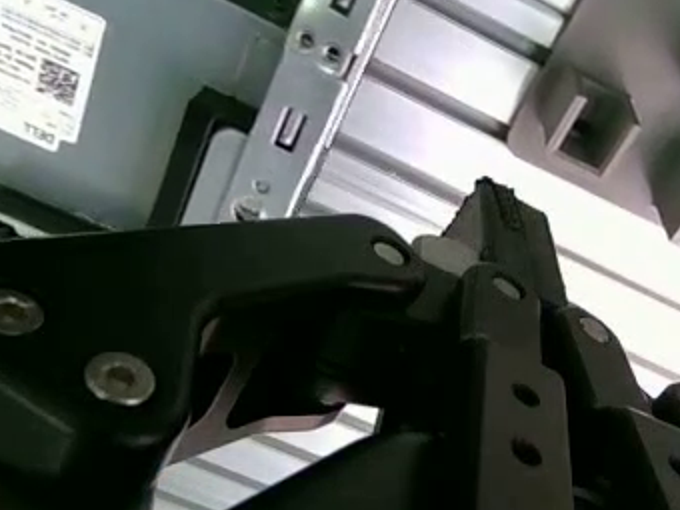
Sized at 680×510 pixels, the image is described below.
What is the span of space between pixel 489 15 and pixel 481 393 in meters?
0.28

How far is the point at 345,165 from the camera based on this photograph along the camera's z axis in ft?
1.27

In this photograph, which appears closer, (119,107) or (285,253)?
(285,253)

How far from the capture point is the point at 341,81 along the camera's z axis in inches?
7.55

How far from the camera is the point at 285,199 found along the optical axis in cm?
21.1

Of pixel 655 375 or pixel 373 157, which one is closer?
pixel 373 157

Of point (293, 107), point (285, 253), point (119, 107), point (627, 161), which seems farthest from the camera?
point (627, 161)

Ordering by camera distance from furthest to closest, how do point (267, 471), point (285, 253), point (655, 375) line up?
point (267, 471)
point (655, 375)
point (285, 253)

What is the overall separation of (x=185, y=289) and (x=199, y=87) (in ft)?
0.42

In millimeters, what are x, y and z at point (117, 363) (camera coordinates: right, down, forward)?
(-22, 11, 81)

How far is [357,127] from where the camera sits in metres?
0.38

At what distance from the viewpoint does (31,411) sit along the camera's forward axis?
2.90 inches

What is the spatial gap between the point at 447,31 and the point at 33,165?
0.19 meters

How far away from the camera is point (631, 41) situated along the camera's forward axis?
0.33 metres

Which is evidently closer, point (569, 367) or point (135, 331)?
point (135, 331)

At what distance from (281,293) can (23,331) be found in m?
0.03

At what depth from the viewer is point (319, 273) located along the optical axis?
107mm

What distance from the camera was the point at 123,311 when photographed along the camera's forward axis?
0.09 metres

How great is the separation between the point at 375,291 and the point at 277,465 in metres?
0.41

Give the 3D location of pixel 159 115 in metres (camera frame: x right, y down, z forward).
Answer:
(-0.047, -0.037, 0.220)

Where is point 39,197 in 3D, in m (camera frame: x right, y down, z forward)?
(-0.085, -0.016, 0.239)

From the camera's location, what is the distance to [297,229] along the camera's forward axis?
11.5 cm
